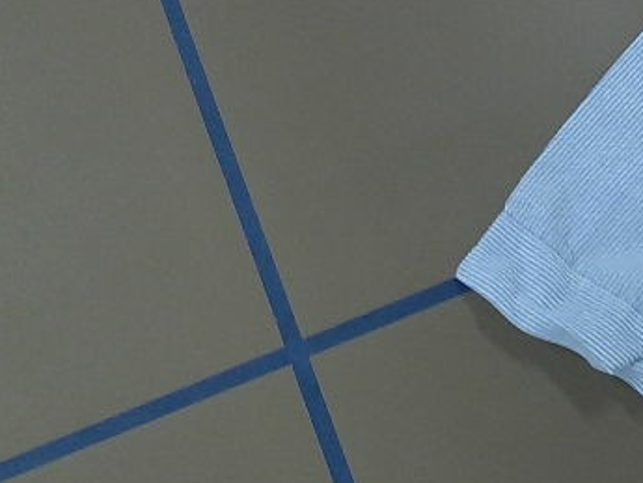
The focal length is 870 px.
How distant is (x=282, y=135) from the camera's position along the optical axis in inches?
19.08

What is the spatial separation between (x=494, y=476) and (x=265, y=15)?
0.929 ft

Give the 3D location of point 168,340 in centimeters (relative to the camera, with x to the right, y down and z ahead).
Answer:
(-8.1, 5.3, 47.1)

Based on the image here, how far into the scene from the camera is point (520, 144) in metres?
0.463

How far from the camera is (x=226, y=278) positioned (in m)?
0.473

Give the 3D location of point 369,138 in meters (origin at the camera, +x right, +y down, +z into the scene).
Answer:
(0.027, -0.056, 0.476)

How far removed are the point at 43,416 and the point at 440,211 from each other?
0.237 m

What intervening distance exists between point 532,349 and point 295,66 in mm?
204

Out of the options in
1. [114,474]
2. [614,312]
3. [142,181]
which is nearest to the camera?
[614,312]

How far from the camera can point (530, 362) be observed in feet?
1.442

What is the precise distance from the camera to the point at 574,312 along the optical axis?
431mm

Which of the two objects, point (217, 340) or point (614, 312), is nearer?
point (614, 312)

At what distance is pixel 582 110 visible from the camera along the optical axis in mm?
461

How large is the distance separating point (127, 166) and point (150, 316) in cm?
8.5

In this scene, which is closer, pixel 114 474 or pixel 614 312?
pixel 614 312

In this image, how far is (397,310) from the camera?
45.5 cm

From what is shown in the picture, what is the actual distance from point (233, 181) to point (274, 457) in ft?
0.492

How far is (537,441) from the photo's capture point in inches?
16.96

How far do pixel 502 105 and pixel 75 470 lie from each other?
29.8 cm

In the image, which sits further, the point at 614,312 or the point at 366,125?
the point at 366,125

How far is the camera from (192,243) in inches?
18.89

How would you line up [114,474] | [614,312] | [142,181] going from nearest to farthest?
[614,312] < [114,474] < [142,181]

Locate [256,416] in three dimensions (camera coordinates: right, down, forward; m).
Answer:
(-0.034, 0.091, 0.455)
